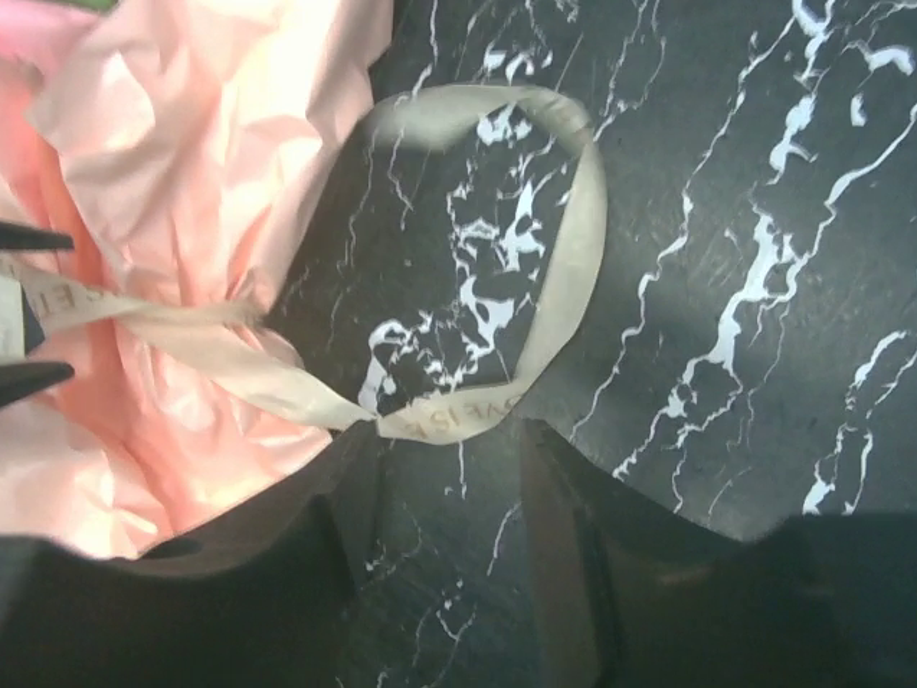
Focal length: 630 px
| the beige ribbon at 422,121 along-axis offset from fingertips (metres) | 0.186 |
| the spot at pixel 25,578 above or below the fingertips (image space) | below |
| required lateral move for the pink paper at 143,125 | left |
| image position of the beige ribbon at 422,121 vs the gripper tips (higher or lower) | higher |
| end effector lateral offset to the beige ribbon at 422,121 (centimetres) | 1.1 left |
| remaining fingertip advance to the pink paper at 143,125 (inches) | 5.2 |
